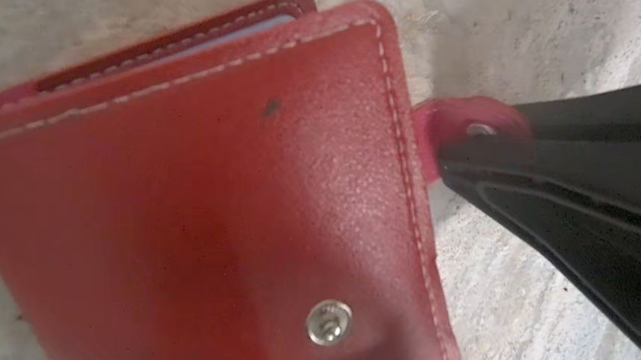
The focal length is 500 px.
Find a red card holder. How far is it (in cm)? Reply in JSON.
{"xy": [188, 188], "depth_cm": 8.4}
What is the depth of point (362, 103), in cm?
9.1
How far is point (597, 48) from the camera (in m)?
0.184
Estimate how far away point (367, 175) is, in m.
0.094
